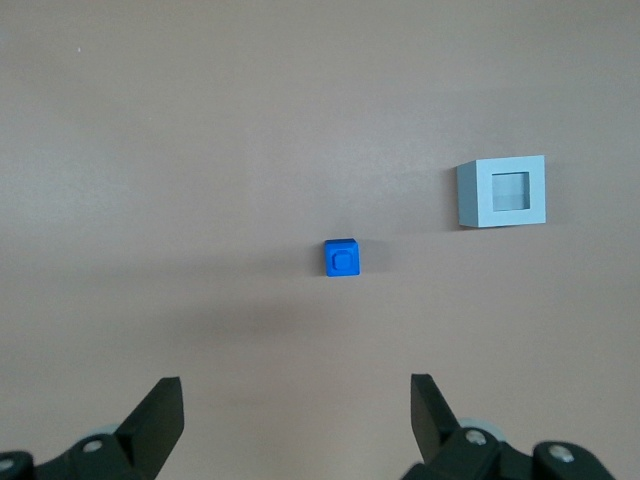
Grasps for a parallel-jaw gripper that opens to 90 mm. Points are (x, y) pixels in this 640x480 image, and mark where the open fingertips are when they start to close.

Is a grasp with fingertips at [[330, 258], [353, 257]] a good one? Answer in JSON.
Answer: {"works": false, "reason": "too_narrow"}

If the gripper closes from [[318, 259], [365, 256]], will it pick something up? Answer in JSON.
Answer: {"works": true}

